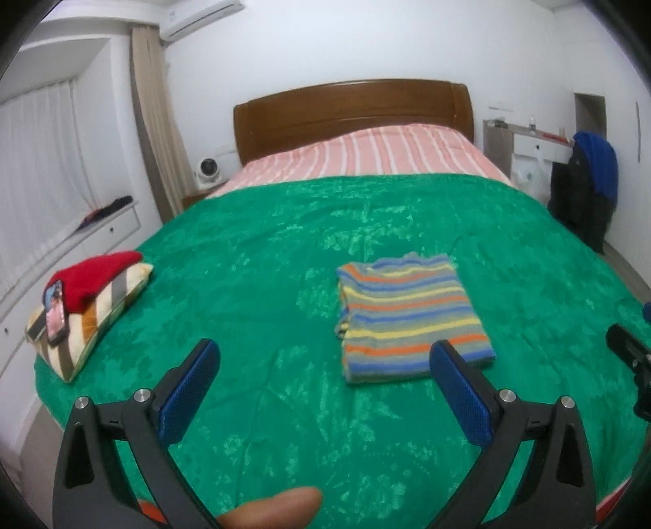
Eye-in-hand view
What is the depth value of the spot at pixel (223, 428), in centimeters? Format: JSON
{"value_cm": 22.9}

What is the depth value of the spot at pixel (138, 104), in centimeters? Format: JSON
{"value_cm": 140.6}

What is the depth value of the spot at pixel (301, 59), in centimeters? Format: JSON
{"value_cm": 139.6}

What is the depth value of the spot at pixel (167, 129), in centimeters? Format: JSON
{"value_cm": 172.9}

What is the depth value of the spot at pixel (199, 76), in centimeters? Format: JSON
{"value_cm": 152.2}

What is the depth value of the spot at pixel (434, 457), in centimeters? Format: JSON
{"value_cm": 17.3}

